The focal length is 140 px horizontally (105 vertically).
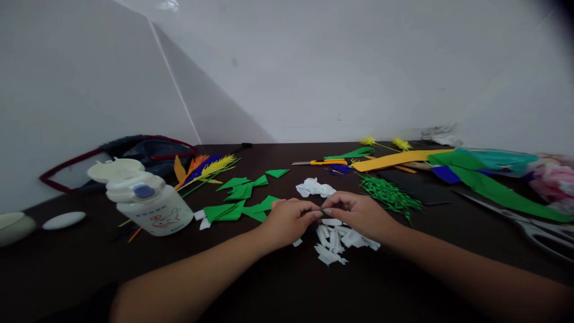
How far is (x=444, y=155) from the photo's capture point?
1.541ft

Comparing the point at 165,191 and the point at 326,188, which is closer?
the point at 165,191

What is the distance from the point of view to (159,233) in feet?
0.830

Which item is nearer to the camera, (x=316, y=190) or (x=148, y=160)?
(x=316, y=190)

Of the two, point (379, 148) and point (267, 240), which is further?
point (379, 148)

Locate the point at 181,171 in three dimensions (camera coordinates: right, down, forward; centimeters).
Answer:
(-34.9, 5.3, 46.4)

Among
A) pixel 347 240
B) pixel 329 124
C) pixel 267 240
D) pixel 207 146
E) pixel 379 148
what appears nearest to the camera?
pixel 267 240

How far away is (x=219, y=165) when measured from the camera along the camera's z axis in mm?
522

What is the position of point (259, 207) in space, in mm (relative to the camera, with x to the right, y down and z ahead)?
(-62, 147, 322)

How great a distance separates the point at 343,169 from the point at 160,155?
0.629 metres

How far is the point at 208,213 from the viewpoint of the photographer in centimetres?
31.1

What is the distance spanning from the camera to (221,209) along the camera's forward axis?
1.052ft

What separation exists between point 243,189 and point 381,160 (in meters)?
0.505

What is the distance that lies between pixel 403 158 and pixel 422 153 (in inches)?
3.12

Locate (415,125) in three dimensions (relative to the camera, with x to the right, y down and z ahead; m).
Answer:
(0.694, -0.248, 0.759)

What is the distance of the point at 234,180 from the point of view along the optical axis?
17.22 inches

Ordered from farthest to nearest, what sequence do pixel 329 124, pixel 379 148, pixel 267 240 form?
pixel 329 124 > pixel 379 148 > pixel 267 240

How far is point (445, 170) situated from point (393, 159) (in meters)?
0.133

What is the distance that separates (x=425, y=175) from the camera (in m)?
0.425

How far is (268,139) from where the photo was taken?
2.611 ft

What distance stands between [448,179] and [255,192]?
0.533m

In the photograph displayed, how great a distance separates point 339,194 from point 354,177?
233 millimetres

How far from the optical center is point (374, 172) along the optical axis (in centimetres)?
45.9
